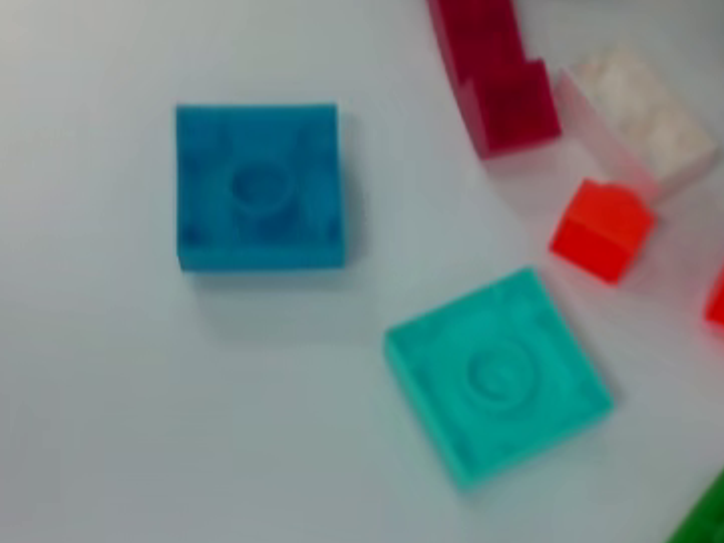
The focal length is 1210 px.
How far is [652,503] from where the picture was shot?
223 millimetres

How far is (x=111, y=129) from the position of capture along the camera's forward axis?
249 mm

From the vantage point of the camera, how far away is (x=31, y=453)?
0.724 feet

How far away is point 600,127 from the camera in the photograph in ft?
0.81

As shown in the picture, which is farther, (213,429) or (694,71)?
(694,71)

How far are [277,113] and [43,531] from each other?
0.300 feet

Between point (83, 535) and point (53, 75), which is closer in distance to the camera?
point (83, 535)

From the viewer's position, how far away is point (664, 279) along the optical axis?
0.24 meters

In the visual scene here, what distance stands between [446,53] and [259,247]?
60 millimetres

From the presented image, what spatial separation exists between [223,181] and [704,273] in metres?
0.10

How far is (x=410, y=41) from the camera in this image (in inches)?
10.29

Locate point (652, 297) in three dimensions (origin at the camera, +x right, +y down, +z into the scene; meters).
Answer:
(0.057, 0.005, 0.240)

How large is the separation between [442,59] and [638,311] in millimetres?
68

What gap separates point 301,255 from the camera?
0.762 feet

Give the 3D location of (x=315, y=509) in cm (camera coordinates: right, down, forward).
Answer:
(-0.8, 4.4, 21.9)

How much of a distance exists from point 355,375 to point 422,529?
3.2 centimetres

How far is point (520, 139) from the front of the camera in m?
0.24

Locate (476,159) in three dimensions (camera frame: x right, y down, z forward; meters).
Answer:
(0.023, -0.023, 0.251)

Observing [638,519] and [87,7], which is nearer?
[638,519]

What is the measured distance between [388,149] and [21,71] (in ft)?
0.25

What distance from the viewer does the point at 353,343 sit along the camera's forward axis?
23.3cm
